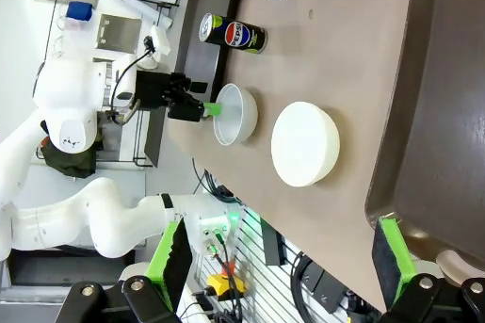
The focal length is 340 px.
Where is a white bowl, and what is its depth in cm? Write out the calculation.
Position in the image: (304, 135)
Opposite edges: (305, 103), (305, 185)
Size in the image = 185 - 103 = 82 px
True size: about 10.7 cm
Depth = focal length * true size / size in the image = 340 * 10.7 / 82 = 44.4 cm
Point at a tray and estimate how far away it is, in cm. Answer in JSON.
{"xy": [474, 169], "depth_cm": 29.4}
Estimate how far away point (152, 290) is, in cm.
9.4
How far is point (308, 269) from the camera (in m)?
0.674
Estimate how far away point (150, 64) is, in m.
0.545
